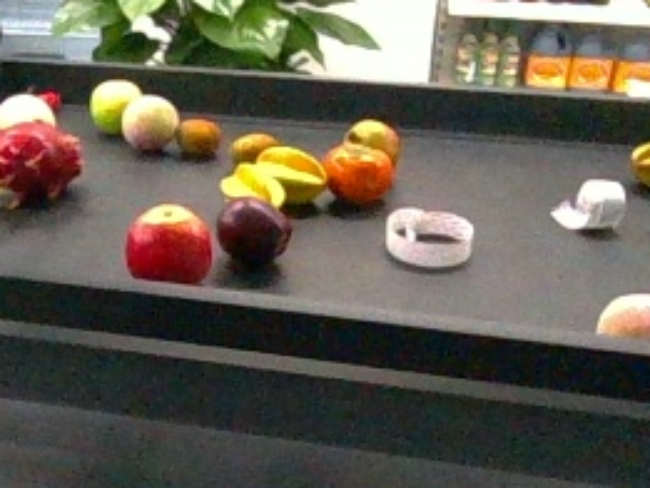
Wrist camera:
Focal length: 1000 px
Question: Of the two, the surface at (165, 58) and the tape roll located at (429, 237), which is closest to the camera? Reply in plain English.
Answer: It looks like the tape roll located at (429, 237) is nearer.

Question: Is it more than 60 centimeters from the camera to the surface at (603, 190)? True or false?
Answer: true

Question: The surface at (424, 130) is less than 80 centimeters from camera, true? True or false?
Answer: false

